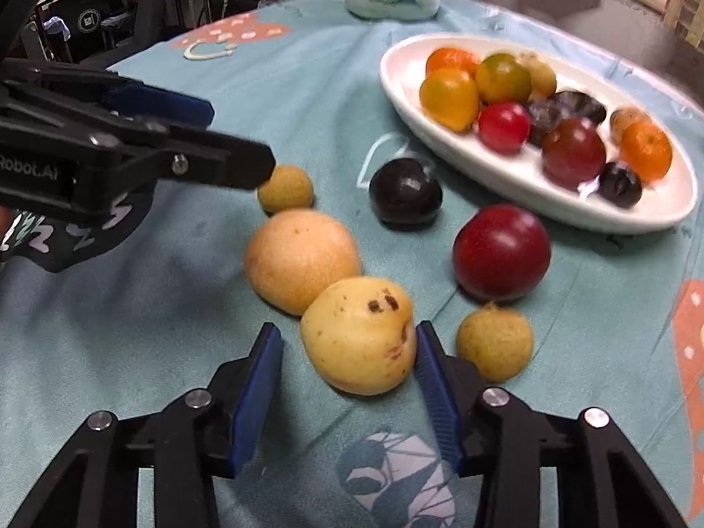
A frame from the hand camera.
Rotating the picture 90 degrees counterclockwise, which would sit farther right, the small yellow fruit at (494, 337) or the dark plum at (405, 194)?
the small yellow fruit
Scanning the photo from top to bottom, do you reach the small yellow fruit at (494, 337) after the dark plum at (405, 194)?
yes
